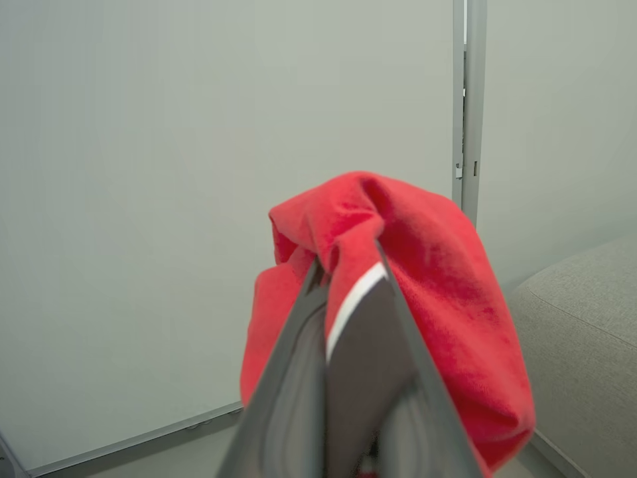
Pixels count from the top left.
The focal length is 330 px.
**closest to cam between the jersey @ (x=438, y=278) and the spot at pixel (x=180, y=383)?**
Closer: the jersey @ (x=438, y=278)

**From where this photo was taken, how far away is the spot at pixel (x=29, y=405), in cm? Roughly is fine.**
Maybe 56 cm.

**The spot at pixel (x=340, y=97) is how far from the camera, in cm? Roughly is fine.**
Its depth is about 56 cm.

**Which one is deeper in the image, the spot at pixel (x=463, y=103) or the spot at pixel (x=20, y=295)?**
The spot at pixel (x=463, y=103) is more distant.

**The spot at pixel (x=105, y=340) closer than 30 cm to the lens?**
No

**The spot at pixel (x=366, y=103) is how far from the camera, in cm? Roughly is fine.**
It's 58 cm away.

